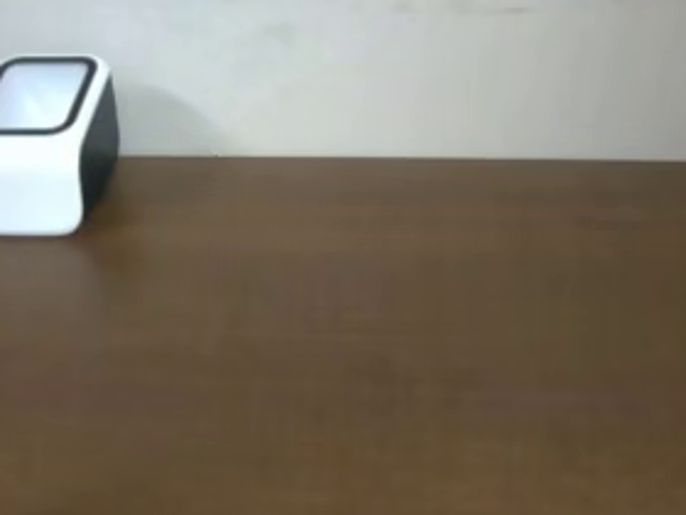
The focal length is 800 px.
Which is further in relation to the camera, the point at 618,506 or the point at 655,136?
the point at 655,136

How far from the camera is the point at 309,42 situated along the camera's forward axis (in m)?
0.596

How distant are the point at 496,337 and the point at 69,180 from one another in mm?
286

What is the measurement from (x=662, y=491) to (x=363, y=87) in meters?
0.380

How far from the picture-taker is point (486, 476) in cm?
33.4

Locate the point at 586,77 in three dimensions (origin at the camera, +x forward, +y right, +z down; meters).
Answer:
(0.594, 0.181, -0.134)

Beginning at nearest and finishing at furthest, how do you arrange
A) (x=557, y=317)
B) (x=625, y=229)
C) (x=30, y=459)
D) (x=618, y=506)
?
1. (x=618, y=506)
2. (x=30, y=459)
3. (x=557, y=317)
4. (x=625, y=229)

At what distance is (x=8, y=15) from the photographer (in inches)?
23.61

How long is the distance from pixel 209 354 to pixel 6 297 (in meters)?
0.140

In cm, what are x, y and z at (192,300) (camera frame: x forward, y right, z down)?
(45.6, -8.7, 2.5)

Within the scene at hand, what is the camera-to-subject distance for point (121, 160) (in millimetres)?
634

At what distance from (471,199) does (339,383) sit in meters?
0.222

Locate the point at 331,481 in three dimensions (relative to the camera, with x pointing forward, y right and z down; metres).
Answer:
(0.332, -0.005, 0.093)

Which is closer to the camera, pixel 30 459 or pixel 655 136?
pixel 30 459

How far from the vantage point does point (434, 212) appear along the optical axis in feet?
1.799

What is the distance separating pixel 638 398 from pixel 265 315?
0.641ft

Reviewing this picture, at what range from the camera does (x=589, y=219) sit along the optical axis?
21.01 inches

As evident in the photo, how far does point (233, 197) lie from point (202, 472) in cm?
27.2

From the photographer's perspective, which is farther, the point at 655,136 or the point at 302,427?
the point at 655,136

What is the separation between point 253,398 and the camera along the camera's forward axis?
0.378 m

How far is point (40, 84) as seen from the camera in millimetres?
551

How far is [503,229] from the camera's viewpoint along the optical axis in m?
0.525

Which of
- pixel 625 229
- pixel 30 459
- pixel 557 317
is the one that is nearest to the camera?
pixel 30 459
